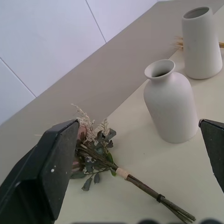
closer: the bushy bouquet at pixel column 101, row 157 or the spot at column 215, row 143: The spot at column 215, row 143
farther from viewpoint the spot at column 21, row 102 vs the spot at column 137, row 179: The spot at column 21, row 102
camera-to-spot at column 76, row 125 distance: 9.9 centimetres
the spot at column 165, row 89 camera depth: 26.2 centimetres
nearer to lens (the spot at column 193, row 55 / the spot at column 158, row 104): The spot at column 158, row 104
